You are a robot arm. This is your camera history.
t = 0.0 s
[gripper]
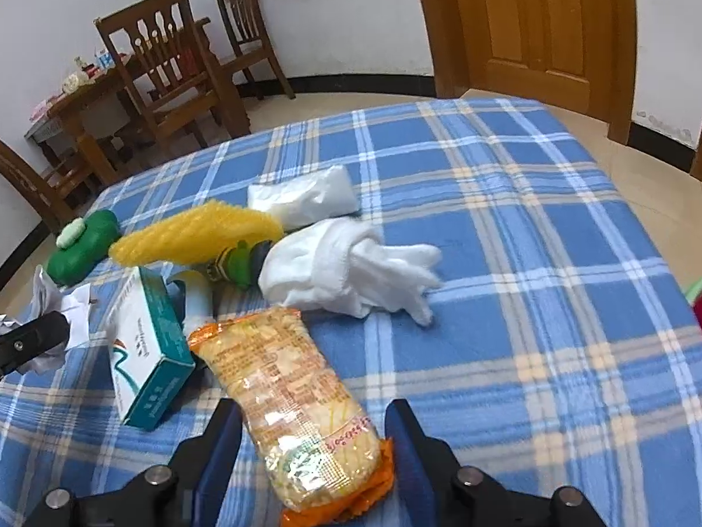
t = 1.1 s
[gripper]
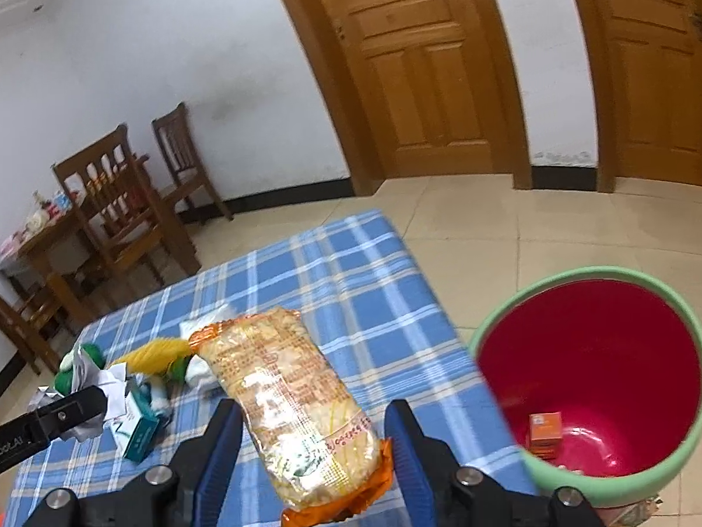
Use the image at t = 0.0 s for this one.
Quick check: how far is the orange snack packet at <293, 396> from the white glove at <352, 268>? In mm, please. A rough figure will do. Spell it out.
Sixty-four millimetres
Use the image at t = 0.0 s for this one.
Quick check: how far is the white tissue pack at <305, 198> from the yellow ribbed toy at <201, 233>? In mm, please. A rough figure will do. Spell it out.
Seventy millimetres
